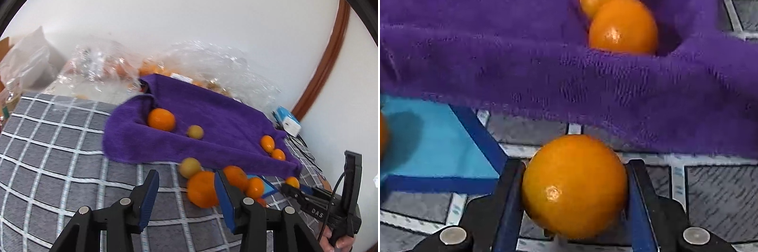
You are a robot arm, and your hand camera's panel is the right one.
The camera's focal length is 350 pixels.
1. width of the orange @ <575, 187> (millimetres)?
33
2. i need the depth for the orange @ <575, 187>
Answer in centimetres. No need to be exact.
10
